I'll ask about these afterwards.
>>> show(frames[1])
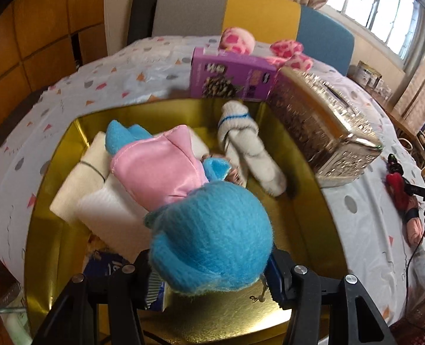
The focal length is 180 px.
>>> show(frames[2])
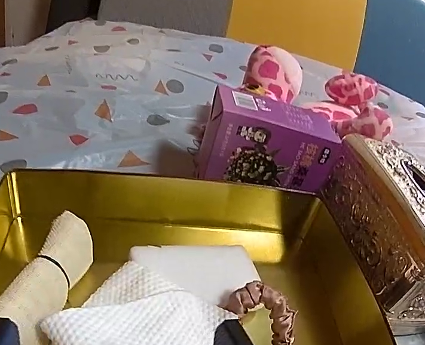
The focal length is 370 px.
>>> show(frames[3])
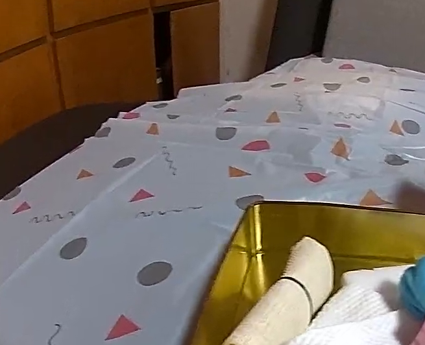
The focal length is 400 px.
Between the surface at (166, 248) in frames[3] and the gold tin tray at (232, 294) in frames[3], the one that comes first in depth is the gold tin tray at (232, 294) in frames[3].
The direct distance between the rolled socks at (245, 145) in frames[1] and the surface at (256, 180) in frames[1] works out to 4.3 cm.
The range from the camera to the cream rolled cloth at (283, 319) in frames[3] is 21.4 cm.
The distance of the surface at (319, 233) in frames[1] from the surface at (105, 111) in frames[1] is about 29.0 cm.
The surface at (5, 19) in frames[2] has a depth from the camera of 126.3 cm.
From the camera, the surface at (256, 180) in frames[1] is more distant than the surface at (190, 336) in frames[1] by 10.4 cm.
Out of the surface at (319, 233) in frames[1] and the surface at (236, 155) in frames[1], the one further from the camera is the surface at (236, 155) in frames[1].
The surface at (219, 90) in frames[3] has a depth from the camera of 78.8 cm.
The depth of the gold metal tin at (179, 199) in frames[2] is 31.1 cm.
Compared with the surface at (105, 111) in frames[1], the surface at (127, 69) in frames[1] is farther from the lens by 19.0 cm.
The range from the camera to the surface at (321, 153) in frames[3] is 47.9 cm.
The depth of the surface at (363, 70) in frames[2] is 100.5 cm.
